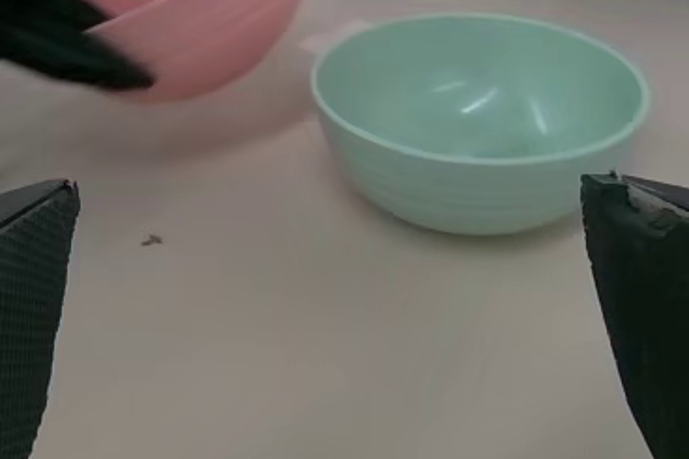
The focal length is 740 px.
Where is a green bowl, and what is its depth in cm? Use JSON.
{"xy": [467, 122], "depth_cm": 34.4}
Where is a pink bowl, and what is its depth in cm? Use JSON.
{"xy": [201, 4], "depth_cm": 32.4}
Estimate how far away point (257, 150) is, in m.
0.35
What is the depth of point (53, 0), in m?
0.33
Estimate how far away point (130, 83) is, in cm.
33.0
